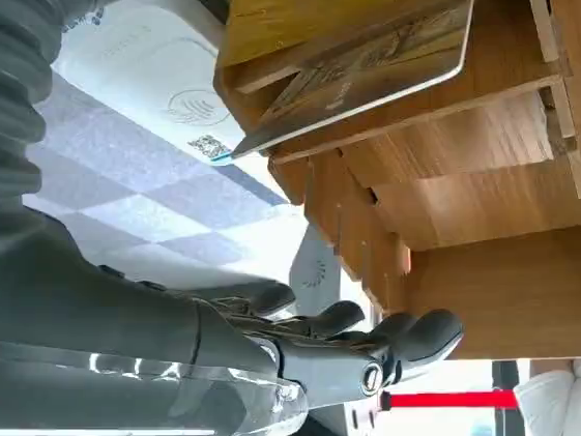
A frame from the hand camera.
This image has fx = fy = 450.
Between the surface at (x=153, y=194) and the white sensor near (x=146, y=74), the one that lies farther from the camera is the surface at (x=153, y=194).
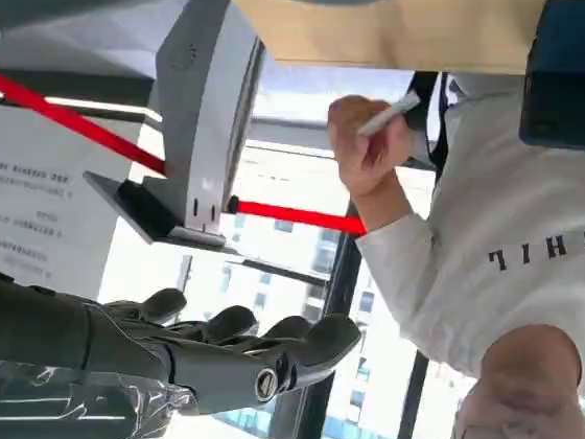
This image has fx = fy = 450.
Between the surface at (x=50, y=261) and the surface at (x=278, y=160), the one that lies farther from the camera is the surface at (x=278, y=160).
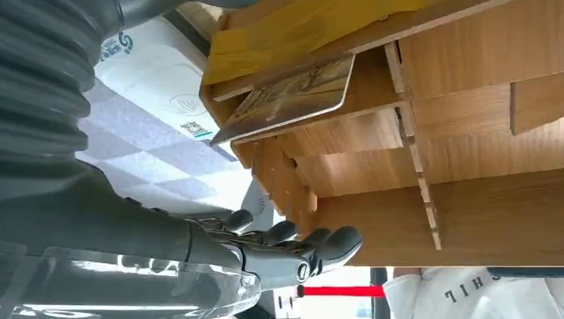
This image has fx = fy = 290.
Between the surface at (x=233, y=106) and the card near (x=287, y=99), the one that lies farther from the camera is the surface at (x=233, y=106).
